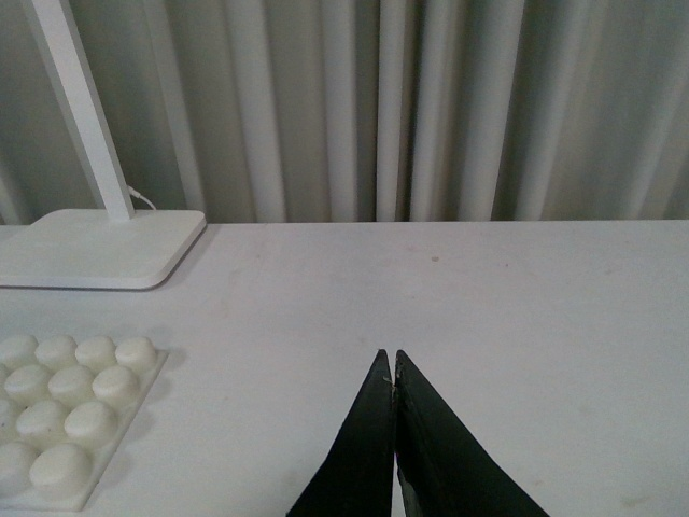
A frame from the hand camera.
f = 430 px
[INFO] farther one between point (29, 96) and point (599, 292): point (29, 96)
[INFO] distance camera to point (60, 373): 11.6 inches
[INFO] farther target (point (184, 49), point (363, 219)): point (363, 219)
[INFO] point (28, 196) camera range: 22.9 inches
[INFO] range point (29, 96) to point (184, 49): 7.9 inches
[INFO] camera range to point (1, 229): 21.9 inches
